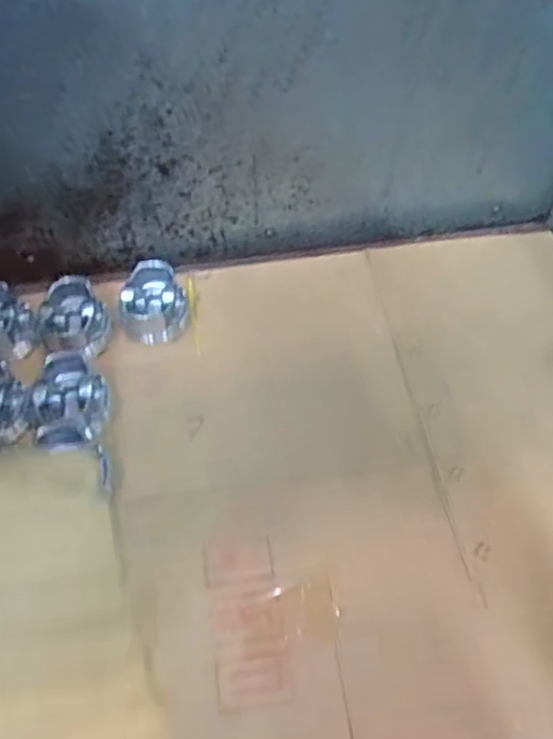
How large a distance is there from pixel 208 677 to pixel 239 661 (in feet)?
0.09

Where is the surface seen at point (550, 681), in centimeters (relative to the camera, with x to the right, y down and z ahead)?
(21.7, 24.7, 48.0)

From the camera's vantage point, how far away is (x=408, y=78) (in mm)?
652

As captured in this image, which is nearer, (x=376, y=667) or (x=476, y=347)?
(x=376, y=667)

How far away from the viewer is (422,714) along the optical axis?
0.47m

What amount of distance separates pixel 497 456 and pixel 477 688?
0.686ft

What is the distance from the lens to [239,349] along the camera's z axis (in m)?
0.69

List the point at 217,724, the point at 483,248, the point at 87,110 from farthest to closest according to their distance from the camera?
the point at 483,248 → the point at 87,110 → the point at 217,724

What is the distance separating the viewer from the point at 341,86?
0.64m

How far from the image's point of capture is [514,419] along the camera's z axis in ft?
2.00

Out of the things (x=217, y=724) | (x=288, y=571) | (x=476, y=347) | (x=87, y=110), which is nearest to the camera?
(x=217, y=724)

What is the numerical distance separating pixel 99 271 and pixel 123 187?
0.12 m

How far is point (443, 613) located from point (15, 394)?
0.45 metres

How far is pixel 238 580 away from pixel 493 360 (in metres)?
0.35

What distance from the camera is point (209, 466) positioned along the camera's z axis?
603 millimetres

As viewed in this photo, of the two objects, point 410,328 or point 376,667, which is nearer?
point 376,667

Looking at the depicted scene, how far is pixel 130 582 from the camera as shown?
1.678 feet

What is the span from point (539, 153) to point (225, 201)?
37.2 cm

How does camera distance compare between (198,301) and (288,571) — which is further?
(198,301)

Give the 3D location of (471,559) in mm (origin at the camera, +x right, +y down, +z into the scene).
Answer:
(172, 167, 537)

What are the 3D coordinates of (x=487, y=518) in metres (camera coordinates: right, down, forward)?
(0.193, 0.136, 0.559)

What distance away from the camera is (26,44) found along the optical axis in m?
0.56

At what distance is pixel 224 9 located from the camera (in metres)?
0.56
